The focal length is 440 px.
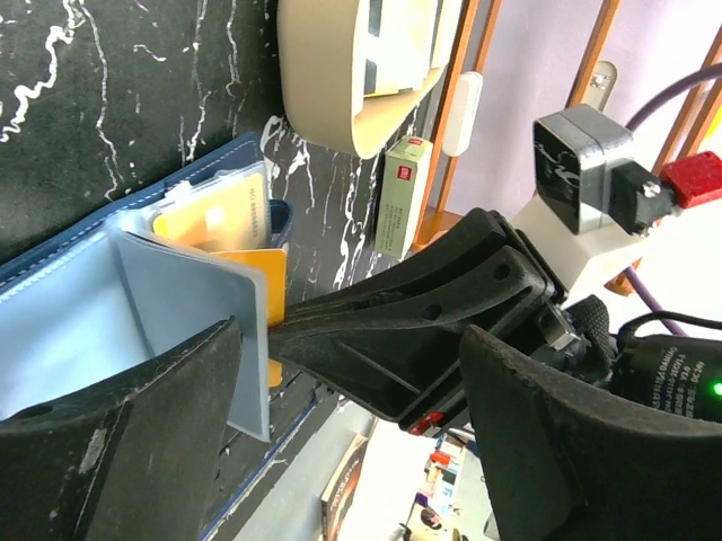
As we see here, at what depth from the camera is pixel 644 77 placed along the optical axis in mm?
630

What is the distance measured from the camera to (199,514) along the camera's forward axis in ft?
0.37

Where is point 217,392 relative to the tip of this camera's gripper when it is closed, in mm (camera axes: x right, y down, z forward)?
(-37, 15, -23)

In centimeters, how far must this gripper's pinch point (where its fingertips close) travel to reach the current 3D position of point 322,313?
5.5

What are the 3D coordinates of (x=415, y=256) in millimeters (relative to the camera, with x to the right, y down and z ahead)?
(30, -8, 212)

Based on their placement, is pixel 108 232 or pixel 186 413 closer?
pixel 186 413

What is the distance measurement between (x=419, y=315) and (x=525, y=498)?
0.328 ft

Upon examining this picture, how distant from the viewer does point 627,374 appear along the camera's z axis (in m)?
0.20

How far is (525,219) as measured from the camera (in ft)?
0.70

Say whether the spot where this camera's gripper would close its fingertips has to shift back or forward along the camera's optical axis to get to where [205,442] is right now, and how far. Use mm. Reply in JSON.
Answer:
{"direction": "back", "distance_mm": 32}

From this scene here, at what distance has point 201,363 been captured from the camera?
0.11 metres

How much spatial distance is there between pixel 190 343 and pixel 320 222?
8.56 inches

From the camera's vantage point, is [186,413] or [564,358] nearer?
[186,413]

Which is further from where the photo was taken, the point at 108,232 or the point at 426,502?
the point at 426,502

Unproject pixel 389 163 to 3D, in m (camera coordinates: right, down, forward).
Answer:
(0.035, -0.103, 0.415)

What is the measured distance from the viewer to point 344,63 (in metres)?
0.19

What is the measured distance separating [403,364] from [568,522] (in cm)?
13.2

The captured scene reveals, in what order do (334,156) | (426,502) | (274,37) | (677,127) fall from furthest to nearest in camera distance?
(426,502) > (677,127) > (334,156) > (274,37)

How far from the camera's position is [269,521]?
1.495 feet

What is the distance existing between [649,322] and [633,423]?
7.66 inches

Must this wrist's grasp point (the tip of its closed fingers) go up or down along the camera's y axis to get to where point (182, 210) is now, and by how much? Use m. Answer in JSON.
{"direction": "up", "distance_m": 0.042}

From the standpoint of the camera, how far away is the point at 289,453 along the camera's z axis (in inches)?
17.38

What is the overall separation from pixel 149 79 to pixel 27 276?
0.07 m

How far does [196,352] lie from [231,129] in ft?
0.39

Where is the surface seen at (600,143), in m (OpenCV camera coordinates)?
(0.092, -0.048, 0.162)

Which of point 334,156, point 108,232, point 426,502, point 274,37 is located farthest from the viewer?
point 426,502

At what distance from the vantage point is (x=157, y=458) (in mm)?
89
